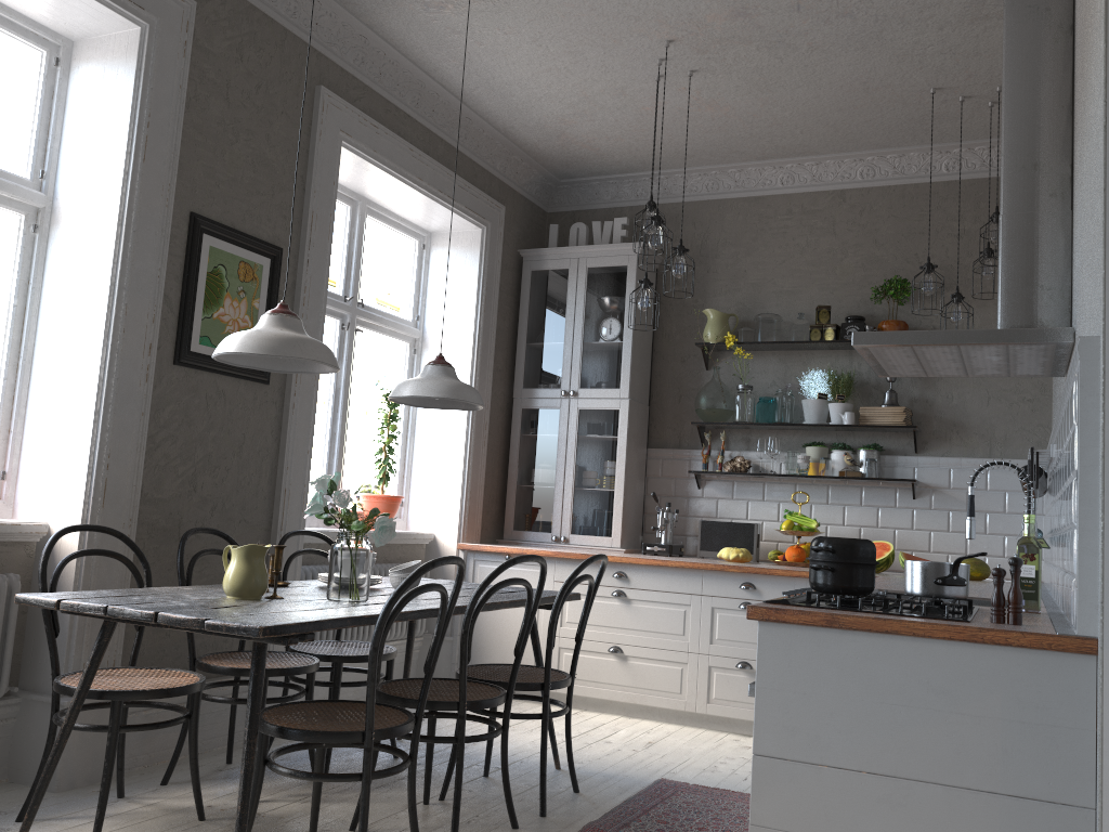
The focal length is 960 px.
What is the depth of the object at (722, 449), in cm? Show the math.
Opposite edges: (723, 431), (719, 472)
True size ~ 25.3 cm
Size in the image = sqrt((723 - 719)**2 + (472 - 431)**2) = 41 px
Depth = focal length * true size / size in the image = 960 * 25.3 / 41 = 592.4 cm
